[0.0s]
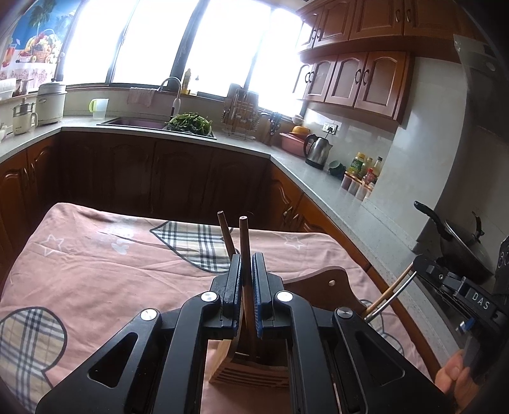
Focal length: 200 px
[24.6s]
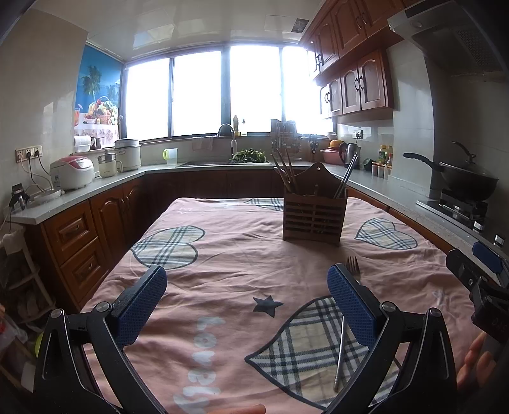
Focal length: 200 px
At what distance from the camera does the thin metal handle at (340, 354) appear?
16.6 cm
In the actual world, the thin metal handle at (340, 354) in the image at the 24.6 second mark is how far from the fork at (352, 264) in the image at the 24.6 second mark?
20.4 cm
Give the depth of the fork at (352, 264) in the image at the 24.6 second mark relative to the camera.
33.4 cm
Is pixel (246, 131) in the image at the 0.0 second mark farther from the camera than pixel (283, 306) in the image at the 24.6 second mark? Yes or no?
Yes
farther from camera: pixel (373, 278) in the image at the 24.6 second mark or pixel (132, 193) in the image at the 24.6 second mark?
Pixel (132, 193) in the image at the 24.6 second mark
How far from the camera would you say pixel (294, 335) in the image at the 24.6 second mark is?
20.9 cm
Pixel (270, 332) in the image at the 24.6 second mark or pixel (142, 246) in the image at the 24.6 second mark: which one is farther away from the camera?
Pixel (142, 246) in the image at the 24.6 second mark
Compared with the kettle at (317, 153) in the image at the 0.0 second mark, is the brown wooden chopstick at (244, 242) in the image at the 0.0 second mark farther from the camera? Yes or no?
No
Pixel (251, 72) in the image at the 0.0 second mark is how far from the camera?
150.9 cm
